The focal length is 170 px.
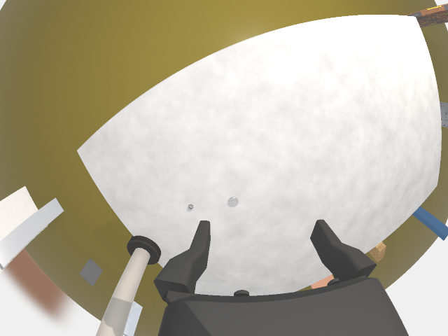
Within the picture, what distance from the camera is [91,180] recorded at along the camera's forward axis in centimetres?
109.5

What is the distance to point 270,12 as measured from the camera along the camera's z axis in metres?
0.748

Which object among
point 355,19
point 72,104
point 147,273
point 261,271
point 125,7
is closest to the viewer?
point 355,19

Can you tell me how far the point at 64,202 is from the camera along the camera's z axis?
3.827 feet

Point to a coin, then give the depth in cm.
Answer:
(233, 202), 33.8 cm

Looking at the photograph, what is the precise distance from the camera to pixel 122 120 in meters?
0.285

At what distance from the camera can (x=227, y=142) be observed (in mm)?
303

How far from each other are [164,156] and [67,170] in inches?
56.39

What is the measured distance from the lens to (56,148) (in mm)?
1001

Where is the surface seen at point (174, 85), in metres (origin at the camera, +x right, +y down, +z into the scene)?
(-0.085, -0.142, 0.269)

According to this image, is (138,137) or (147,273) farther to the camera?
(147,273)

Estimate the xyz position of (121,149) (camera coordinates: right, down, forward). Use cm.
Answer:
(-20.1, -3.7, 30.3)

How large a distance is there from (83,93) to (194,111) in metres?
1.208

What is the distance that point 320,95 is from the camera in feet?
0.896

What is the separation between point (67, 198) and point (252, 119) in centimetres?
178.2

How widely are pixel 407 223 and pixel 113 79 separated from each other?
3513 millimetres

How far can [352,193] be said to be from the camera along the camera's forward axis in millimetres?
342

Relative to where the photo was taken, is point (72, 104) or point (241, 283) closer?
point (241, 283)
